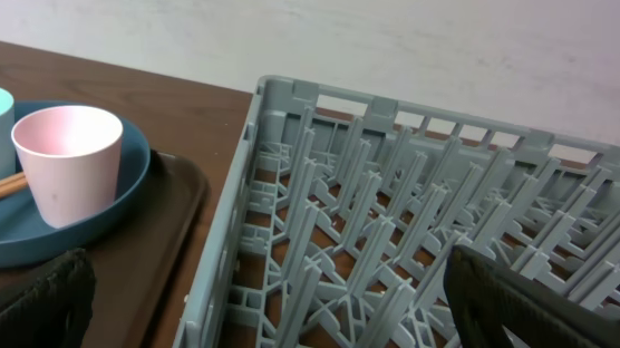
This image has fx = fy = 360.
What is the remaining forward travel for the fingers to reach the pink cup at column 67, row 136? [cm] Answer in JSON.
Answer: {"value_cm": 21}
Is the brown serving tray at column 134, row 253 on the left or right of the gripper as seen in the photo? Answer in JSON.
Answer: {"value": "left"}
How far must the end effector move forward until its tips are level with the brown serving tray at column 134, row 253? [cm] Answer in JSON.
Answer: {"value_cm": 16}
